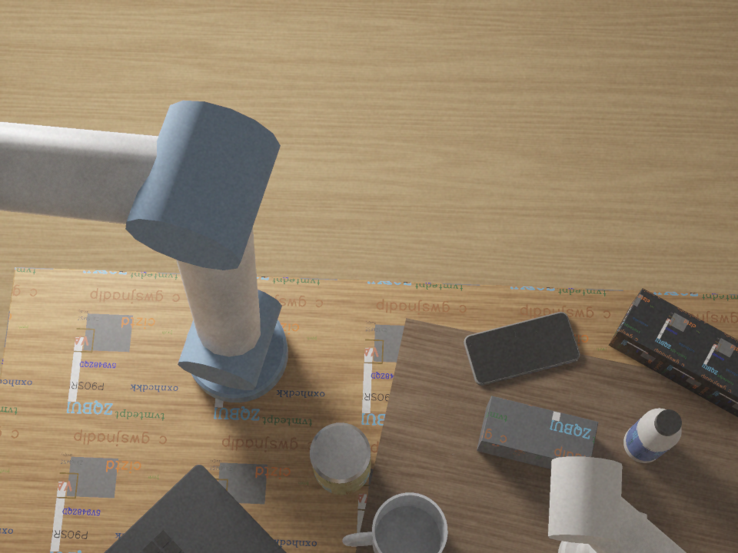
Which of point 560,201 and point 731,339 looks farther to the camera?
point 560,201

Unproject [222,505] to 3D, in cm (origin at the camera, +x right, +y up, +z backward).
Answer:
(-18.6, -29.2, -156.4)

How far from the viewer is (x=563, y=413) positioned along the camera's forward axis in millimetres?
1537

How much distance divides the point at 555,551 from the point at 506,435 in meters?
0.165

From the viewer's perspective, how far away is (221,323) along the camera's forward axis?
4.380ft

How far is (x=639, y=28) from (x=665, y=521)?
130.7cm

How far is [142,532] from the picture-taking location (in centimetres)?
155.4

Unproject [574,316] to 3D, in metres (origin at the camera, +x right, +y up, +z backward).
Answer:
(0.276, -0.053, -1.652)

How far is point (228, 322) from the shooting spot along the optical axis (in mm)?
1335

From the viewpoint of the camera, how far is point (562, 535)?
1071mm

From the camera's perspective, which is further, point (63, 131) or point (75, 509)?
point (75, 509)

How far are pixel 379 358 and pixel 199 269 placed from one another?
529 mm

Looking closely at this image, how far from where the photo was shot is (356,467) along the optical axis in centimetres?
148.0

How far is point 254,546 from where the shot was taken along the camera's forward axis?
154.8 cm

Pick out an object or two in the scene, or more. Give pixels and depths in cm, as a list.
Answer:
- mug (405, 527): 156.1 cm
- can (340, 458): 148.4 cm

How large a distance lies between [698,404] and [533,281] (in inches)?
31.58

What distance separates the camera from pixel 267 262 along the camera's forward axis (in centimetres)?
240.5

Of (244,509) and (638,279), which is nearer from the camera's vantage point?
(244,509)
